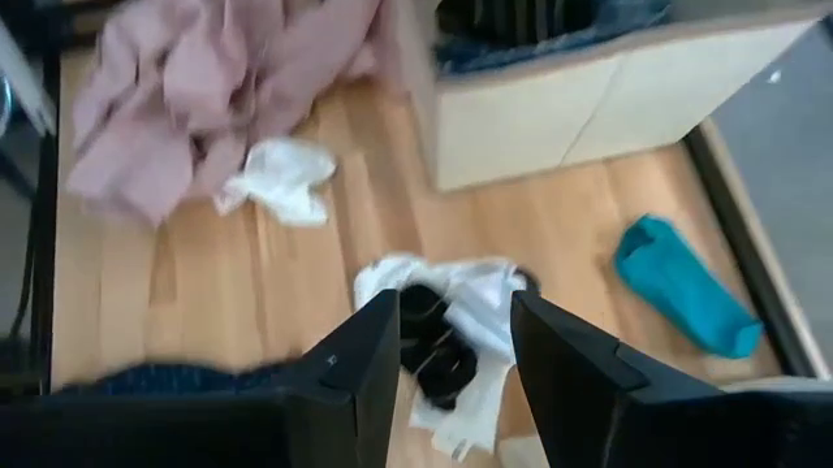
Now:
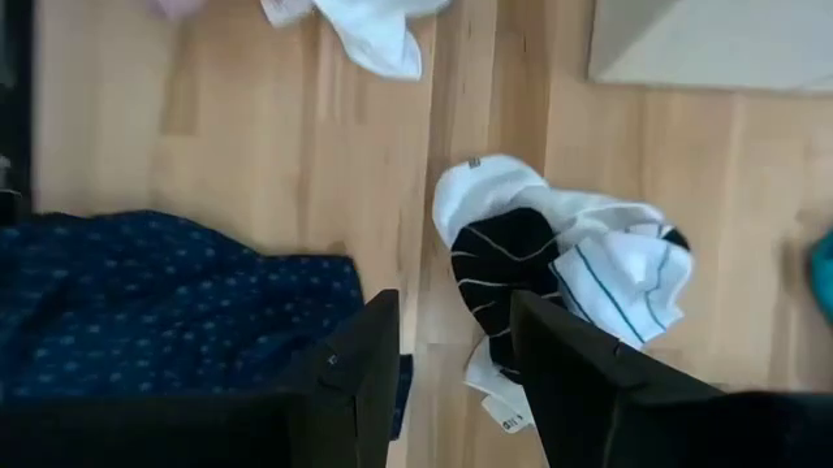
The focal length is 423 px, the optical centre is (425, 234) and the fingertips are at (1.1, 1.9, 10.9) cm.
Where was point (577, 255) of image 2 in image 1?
[458, 302]
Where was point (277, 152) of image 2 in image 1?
[238, 297]
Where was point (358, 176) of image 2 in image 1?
[299, 297]
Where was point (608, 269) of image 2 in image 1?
[479, 304]
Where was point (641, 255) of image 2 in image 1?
[492, 287]
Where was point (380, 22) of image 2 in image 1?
[292, 193]
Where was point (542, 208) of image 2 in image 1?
[425, 282]
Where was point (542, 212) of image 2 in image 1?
[425, 285]
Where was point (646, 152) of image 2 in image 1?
[486, 226]
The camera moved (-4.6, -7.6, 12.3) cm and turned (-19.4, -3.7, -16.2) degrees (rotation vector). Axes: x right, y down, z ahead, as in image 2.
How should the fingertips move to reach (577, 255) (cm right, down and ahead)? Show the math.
In image 1: (458, 302)
Lens distortion: small
With the camera's turn undone = (458, 302) rotated by (19.4, 3.7, 16.2) degrees = (485, 170)
Parallax in x = 485 - 577 = -92 px
Pixels from centre = 485 - 425 = 60 px
Depth = (focal length × move right - pixels from centre × move ahead) / parallax = (423 × (-4.6) - 60 × 12.3) / (-92) = (-1945.8 - 738) / (-92) = -2683.8 / (-92) = 29.2 cm
Right of the camera = (x - centre x) × depth / focal length = (577 - 425) × 29.2 / 423 = 10.5 cm
Down from the camera = (y - centre y) × depth / focal length = (255 - 234) × 29.2 / 423 = 1.4 cm
From the fingertips = (right, down, depth) - fingertips = (10.5, 1.4, 29.2) - (1.1, 1.9, 10.9) = (9.4, -0.5, 18.3) cm
Between the fingers? no
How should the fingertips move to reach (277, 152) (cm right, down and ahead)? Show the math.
In image 1: (238, 297)
Lens distortion: small
With the camera's turn undone = (238, 297) rotated by (19.4, 3.7, 16.2) degrees = (275, 103)
Parallax in y = 103 - 152 = -49 px
Pixels from centre = 103 - 234 = -131 px
Depth = (focal length × move down - pixels from centre × move ahead) / parallax = (423 × (-7.6) - (-131) × 12.3) / (-49) = (-3214.8 - (-1611.3)) / (-49) = -1603.5 / (-49) = 32.7 cm
Right of the camera = (x - centre x) × depth / focal length = (277 - 425) × 32.7 / 423 = -11.4 cm
Down from the camera = (y - centre y) × depth / focal length = (152 - 234) × 32.7 / 423 = -6.3 cm
From the fingertips = (right, down, depth) - fingertips = (-11.4, -6.3, 32.7) - (1.1, 1.9, 10.9) = (-12.5, -8.2, 21.8) cm
Between the fingers? no
